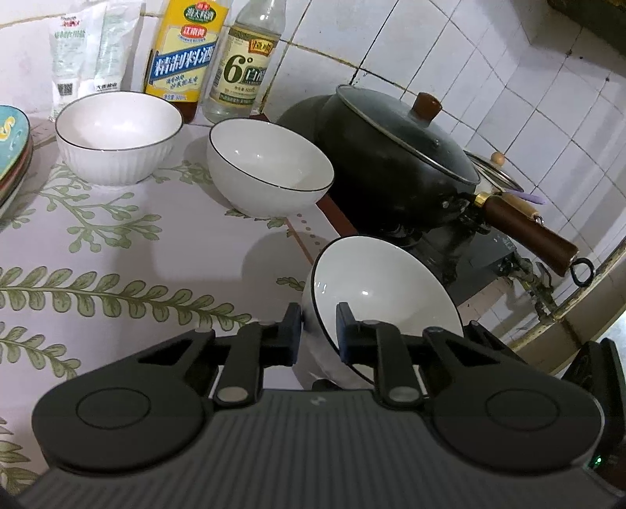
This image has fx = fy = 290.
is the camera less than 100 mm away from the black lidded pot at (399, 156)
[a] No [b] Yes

a

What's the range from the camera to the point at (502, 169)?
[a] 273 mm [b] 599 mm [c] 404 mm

b

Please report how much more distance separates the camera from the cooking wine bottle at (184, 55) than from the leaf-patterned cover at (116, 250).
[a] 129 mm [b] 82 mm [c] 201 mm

b

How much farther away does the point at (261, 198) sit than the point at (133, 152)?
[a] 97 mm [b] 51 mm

b

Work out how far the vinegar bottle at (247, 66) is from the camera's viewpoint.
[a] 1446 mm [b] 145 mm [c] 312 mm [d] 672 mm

c

